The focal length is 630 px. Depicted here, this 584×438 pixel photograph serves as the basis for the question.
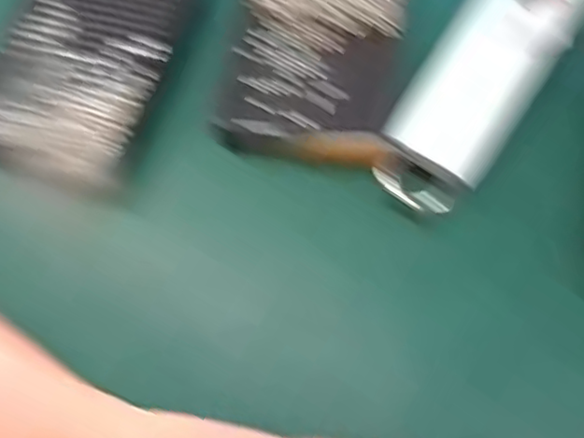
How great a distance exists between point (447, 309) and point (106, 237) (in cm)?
30.6

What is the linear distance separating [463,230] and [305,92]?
0.868ft

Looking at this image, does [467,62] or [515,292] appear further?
[515,292]

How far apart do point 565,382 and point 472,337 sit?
0.089 metres

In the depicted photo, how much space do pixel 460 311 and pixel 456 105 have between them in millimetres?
262

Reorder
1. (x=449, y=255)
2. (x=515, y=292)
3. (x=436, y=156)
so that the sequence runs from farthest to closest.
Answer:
1. (x=449, y=255)
2. (x=515, y=292)
3. (x=436, y=156)

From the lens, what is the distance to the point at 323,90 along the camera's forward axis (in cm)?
32.6

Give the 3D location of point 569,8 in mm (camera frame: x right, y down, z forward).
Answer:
(133, -101, 289)

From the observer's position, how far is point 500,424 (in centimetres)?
46.0

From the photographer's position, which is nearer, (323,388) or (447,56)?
(447,56)

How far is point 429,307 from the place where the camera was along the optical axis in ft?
1.762

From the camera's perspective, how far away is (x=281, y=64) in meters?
0.330

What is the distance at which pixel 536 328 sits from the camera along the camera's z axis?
1.532 feet

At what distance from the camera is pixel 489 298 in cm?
50.7

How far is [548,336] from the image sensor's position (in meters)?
0.456

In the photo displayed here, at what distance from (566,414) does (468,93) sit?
248mm

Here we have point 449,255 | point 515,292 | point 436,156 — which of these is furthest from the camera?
point 449,255

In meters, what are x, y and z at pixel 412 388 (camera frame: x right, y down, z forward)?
(0.103, 0.143, 0.530)

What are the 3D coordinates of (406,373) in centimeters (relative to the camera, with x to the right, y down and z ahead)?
(9.9, 13.1, 53.7)

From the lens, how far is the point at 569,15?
0.290 metres

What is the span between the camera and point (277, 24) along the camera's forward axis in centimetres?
33.4

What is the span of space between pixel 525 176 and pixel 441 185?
0.770 ft

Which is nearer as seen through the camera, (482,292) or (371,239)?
(482,292)
